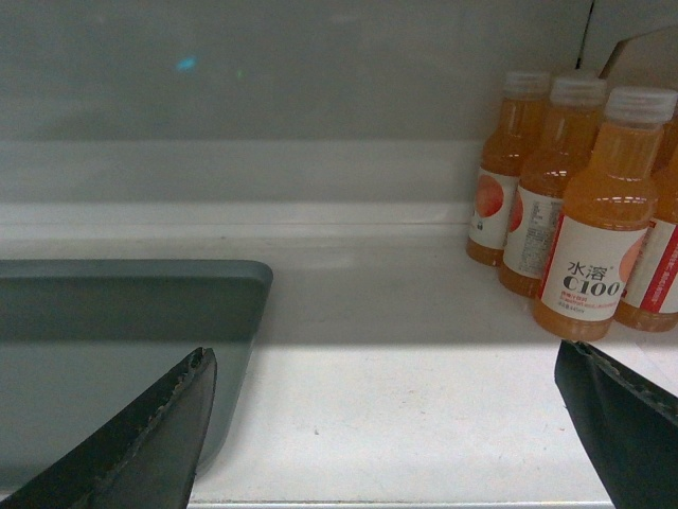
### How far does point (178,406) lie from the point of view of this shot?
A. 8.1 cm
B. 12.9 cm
A

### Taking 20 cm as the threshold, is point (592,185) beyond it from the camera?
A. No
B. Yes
B

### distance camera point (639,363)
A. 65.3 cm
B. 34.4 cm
B

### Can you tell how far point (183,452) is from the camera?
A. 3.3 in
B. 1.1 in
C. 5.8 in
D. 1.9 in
A

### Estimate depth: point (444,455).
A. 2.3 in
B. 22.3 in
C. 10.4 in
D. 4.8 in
C

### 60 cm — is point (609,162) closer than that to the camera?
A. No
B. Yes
B

